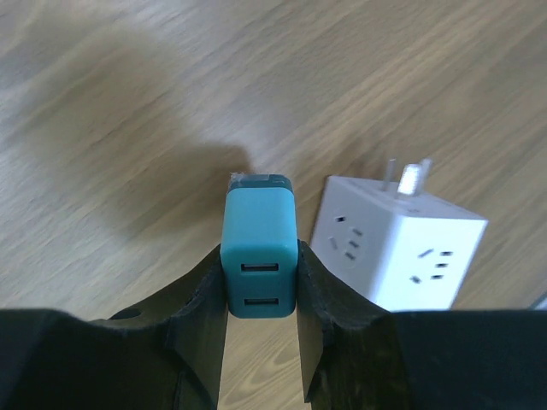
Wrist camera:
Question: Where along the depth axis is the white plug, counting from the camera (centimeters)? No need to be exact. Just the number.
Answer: 14

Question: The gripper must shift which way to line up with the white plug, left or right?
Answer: right

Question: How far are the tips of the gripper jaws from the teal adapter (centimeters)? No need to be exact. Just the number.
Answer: 4

